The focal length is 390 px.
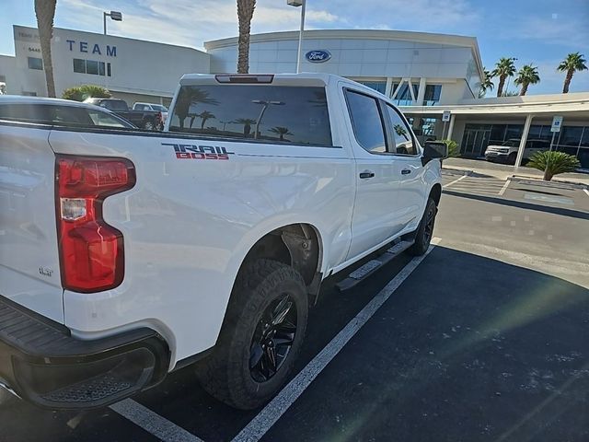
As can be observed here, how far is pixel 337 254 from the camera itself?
3170 millimetres

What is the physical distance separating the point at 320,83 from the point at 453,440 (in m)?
2.64

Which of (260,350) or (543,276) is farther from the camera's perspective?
(543,276)

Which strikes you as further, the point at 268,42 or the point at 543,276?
the point at 268,42

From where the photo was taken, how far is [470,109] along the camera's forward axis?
1174 inches

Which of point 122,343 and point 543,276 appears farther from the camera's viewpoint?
point 543,276

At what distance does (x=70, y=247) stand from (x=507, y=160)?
3349 centimetres

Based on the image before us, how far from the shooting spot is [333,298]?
168 inches

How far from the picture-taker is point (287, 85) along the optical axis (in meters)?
3.24

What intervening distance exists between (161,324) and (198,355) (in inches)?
13.0

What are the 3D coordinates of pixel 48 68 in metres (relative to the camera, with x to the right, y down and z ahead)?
(-14.81, -9.16, 23.70)

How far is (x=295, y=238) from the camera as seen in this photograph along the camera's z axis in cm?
290

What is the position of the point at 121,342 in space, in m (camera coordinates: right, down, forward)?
(-0.69, 0.48, 1.57)

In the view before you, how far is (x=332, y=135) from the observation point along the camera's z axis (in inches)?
121

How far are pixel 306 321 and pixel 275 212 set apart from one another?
997 mm

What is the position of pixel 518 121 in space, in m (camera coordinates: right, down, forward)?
(18.20, -8.11, 31.98)

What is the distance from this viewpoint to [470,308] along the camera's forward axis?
14.0 ft

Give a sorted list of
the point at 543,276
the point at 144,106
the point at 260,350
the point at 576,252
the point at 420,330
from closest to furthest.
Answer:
the point at 260,350 → the point at 420,330 → the point at 543,276 → the point at 576,252 → the point at 144,106

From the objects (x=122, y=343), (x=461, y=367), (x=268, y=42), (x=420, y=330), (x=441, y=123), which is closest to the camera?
(x=122, y=343)

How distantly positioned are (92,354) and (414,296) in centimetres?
364

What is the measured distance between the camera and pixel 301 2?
16.3m

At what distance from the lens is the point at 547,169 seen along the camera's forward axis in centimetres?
1908

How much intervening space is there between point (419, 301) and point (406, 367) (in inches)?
54.1
